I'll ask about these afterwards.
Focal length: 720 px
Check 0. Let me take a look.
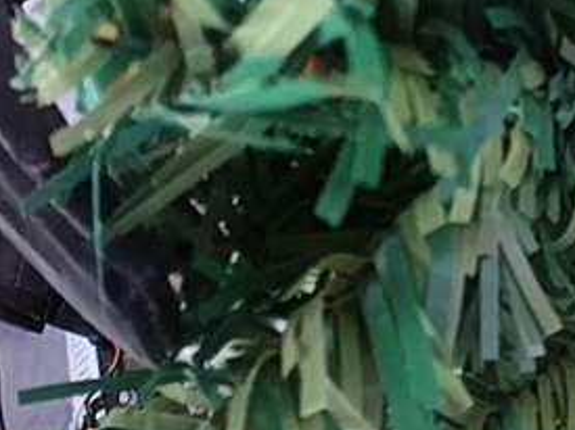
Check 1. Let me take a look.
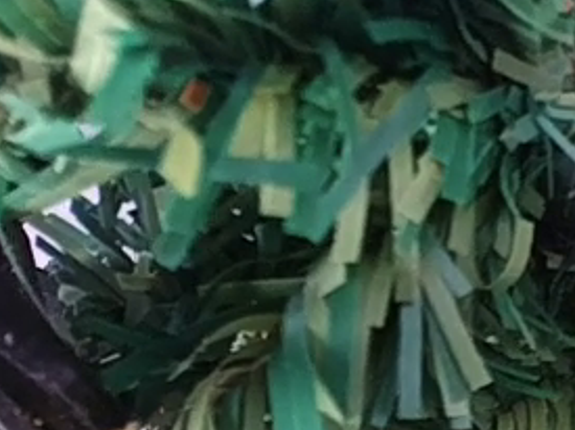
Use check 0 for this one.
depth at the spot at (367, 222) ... 6 centimeters
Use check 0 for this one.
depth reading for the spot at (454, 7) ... 6 centimeters
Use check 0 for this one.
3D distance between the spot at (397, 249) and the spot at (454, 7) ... 2 centimeters
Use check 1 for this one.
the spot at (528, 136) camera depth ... 7 centimeters
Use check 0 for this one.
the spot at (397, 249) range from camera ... 6 centimeters
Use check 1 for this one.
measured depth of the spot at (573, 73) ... 7 centimeters
